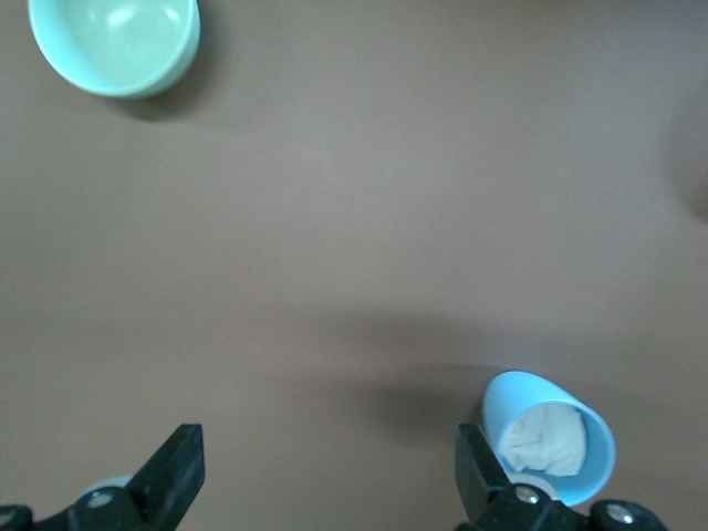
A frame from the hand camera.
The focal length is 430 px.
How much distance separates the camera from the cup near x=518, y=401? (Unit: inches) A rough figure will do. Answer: 13 in
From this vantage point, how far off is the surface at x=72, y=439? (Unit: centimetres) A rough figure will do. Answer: 43 cm
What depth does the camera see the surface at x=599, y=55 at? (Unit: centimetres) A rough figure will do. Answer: 36 cm
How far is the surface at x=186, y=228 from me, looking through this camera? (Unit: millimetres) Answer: 405 mm
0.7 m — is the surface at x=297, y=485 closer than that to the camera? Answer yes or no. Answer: Yes
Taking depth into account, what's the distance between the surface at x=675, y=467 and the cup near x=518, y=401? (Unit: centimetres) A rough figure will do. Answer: 19 cm
